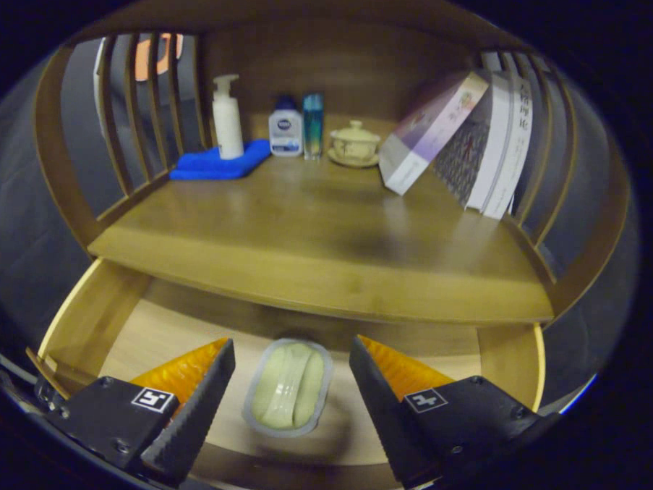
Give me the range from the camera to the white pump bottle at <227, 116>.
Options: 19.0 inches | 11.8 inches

11.8 inches

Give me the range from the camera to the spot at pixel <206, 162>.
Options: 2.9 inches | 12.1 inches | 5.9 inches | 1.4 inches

12.1 inches

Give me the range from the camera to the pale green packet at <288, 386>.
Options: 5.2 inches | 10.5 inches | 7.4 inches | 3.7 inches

7.4 inches

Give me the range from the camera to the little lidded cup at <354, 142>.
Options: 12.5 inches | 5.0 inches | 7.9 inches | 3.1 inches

12.5 inches

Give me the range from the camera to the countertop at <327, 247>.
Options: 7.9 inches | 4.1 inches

7.9 inches

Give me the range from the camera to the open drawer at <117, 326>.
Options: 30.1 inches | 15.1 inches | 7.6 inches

7.6 inches

